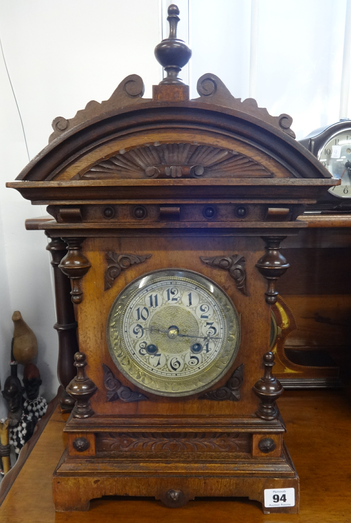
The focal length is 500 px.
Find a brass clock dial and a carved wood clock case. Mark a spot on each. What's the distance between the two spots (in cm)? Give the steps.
Brass clock dial: at (173, 332), depth ≈ 60.3 cm
Carved wood clock case: at (172, 287), depth ≈ 59.9 cm
Difference in the image plane ≈ 5.5 cm
Depth difference = 60.3 − 59.9 = 0.4 cm
Distance = √(difference in the image plane² + depth difference²) = √(5.5² + 0.4²) = 5.5 cm
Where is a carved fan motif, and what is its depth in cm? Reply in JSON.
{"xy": [177, 162], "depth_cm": 56.4}
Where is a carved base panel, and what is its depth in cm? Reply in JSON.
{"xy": [172, 479], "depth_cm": 60.9}
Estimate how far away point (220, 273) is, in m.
0.598
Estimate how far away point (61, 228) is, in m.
0.578
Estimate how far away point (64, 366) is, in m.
0.805
